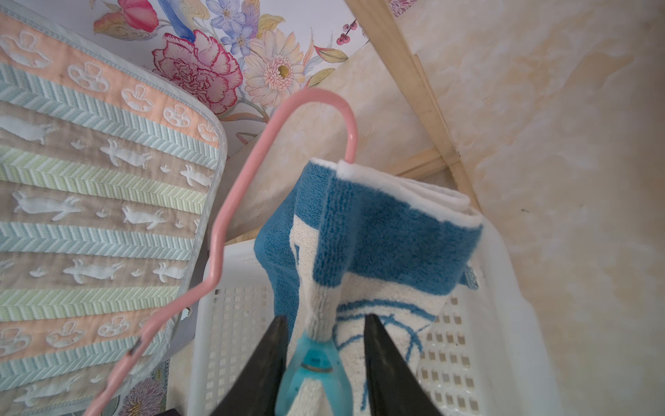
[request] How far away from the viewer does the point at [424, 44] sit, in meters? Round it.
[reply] 0.31
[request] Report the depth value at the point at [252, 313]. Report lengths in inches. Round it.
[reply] 14
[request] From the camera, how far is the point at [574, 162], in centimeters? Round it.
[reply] 20
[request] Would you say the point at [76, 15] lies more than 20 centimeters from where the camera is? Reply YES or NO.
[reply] YES
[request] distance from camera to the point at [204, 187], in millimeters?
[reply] 322
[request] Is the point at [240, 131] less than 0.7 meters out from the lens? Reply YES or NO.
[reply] YES
